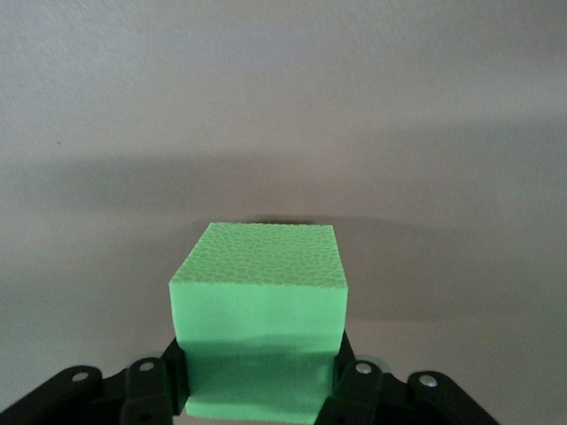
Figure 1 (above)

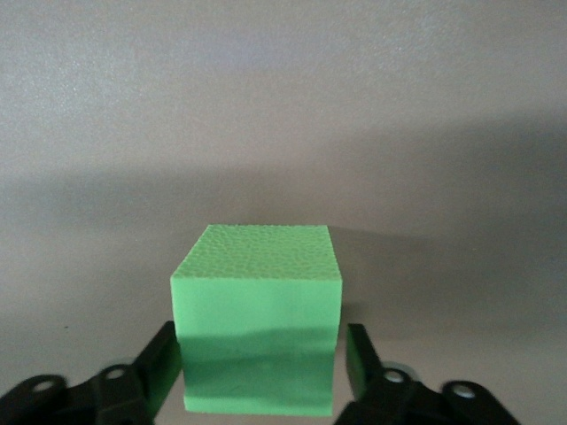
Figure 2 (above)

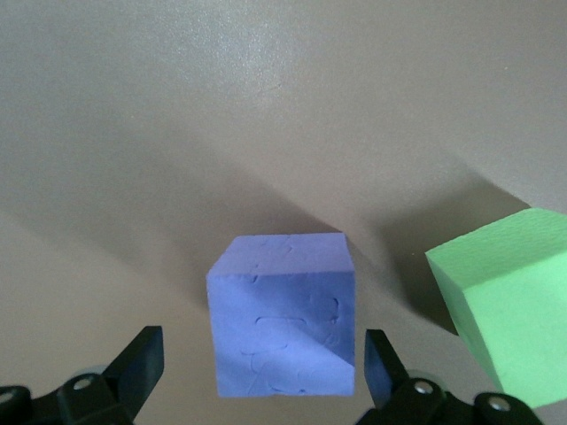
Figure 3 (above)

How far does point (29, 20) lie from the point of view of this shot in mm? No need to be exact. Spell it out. one hundred eighty-five millimetres
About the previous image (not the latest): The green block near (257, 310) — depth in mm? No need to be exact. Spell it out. one hundred twenty-four millimetres
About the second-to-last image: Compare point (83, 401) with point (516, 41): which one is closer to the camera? point (83, 401)
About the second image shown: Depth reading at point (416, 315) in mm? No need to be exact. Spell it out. one hundred eighty-eight millimetres
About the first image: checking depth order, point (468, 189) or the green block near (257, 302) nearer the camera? the green block near (257, 302)
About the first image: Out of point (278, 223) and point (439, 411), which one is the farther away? point (278, 223)
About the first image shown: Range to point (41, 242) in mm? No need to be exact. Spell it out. two hundred six millimetres
